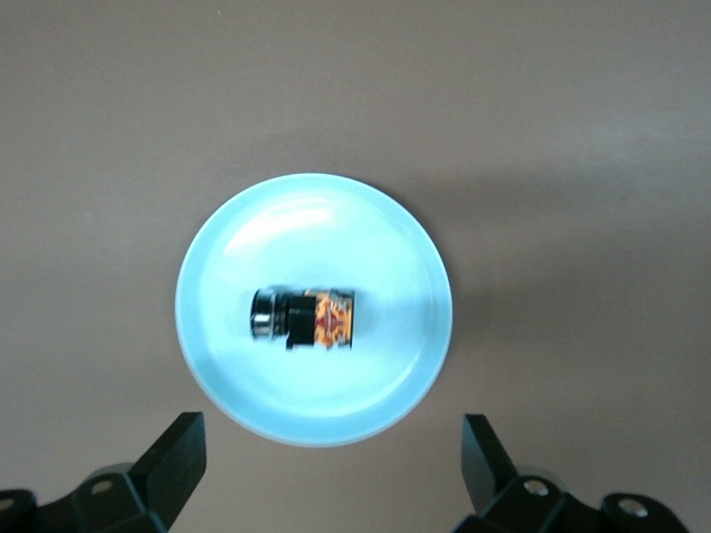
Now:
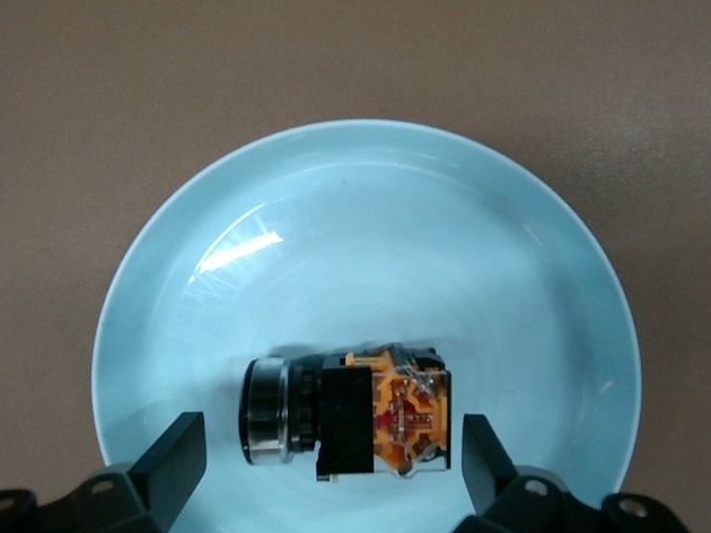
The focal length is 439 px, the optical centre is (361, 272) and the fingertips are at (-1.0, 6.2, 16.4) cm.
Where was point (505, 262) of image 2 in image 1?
[393, 250]
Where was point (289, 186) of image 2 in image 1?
[280, 205]
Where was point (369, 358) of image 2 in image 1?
[317, 292]
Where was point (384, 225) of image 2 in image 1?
[331, 227]
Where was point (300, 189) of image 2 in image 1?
[286, 206]
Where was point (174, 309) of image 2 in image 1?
[218, 262]
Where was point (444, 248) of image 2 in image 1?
[362, 240]
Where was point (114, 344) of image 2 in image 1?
[187, 279]
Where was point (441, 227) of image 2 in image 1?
[361, 229]
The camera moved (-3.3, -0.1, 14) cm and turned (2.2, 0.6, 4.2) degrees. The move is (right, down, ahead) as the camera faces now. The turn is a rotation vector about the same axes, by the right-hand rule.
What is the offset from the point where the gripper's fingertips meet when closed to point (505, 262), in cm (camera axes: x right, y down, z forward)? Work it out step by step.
In image 1: (393, 250)
Lens distortion: small
With the camera's turn undone = (393, 250) rotated by (-2.2, -0.6, -4.2) degrees = (387, 265)
Shift in x = 387 - 505 = -118 px
Pixels from centre = 387 - 361 = 26 px
Depth = (focal length * move right - pixels from centre * move ahead) / shift = (439 * (-3.3) - 26 * 14) / (-118) = (-1448.7 - 364) / (-118) = -1812.7 / (-118) = 15.4 cm
Right of the camera = (x - centre x) * depth / focal length = (505 - 361) * 15.4 / 439 = 5.1 cm
Down from the camera = (y - centre y) * depth / focal length = (262 - 272) * 15.4 / 439 = -0.4 cm
From the fingertips = (right, down, depth) - fingertips = (5.1, -0.4, 15.4) - (-1.0, 6.2, 16.4) = (6.1, -6.6, -1.0) cm
Would the fingertips close on that exact spot? no
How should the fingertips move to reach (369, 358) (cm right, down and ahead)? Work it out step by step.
In image 1: (317, 292)
Lens distortion: small
With the camera's turn undone = (317, 292) rotated by (-2.2, -0.6, -4.2) degrees = (314, 312)
Shift in x = 314 - 369 = -55 px
Pixels from centre = 314 - 361 = -47 px
Depth = (focal length * move right - pixels from centre * move ahead) / shift = (439 * (-3.3) - (-47) * 14) / (-55) = (-1448.7 - (-658)) / (-55) = -790.7 / (-55) = 14.4 cm
Right of the camera = (x - centre x) * depth / focal length = (369 - 361) * 14.4 / 439 = 0.3 cm
Down from the camera = (y - centre y) * depth / focal length = (358 - 272) * 14.4 / 439 = 2.8 cm
From the fingertips = (right, down, depth) - fingertips = (0.3, 2.8, 14.4) - (-1.0, 6.2, 16.4) = (1.3, -3.4, -2.0) cm
Would the fingertips close on that exact spot? no
